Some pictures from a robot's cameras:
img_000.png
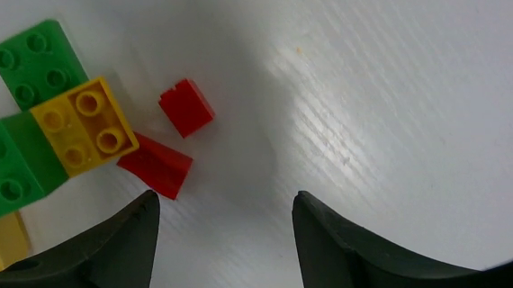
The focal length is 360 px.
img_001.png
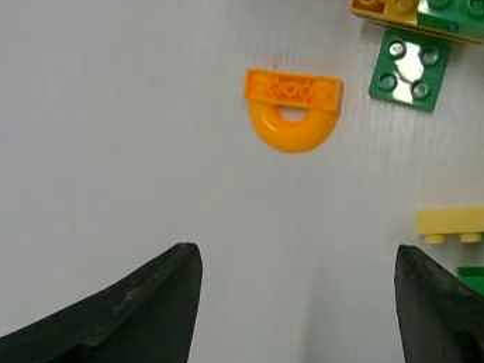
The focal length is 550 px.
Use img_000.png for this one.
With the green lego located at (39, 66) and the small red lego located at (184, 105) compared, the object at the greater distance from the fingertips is the green lego.
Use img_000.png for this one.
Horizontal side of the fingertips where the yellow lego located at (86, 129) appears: left
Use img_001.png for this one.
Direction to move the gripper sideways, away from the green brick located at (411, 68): left.
